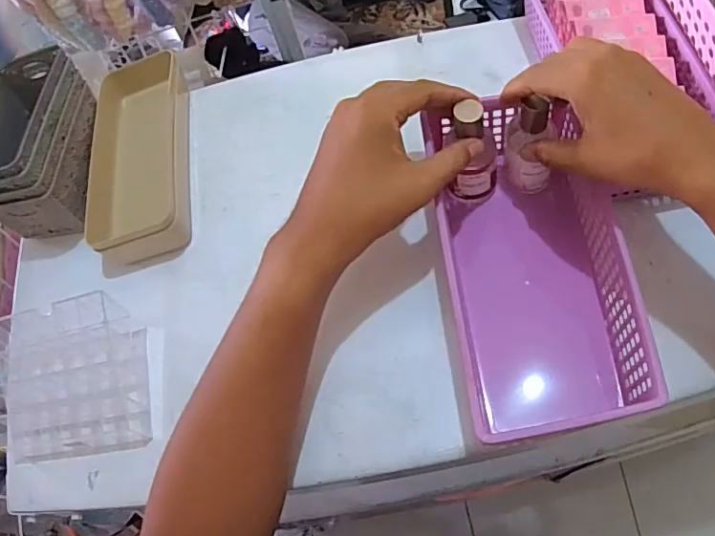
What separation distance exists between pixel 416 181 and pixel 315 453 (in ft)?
0.658

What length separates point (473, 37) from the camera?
0.537 m

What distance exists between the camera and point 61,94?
0.470m

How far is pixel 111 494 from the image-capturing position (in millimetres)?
415

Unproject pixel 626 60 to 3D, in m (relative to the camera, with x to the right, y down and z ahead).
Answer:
(0.155, -0.123, 0.305)

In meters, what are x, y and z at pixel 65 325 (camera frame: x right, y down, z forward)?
(-0.224, 0.044, 0.409)

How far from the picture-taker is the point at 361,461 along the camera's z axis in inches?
15.51

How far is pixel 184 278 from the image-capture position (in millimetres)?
482

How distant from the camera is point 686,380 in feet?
1.213

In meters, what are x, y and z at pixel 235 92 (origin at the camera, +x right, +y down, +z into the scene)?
(-0.124, -0.170, 0.554)

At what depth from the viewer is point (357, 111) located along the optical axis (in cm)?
35.6

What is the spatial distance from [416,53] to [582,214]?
0.765 feet

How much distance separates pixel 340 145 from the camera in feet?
1.173

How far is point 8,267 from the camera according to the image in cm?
63.4
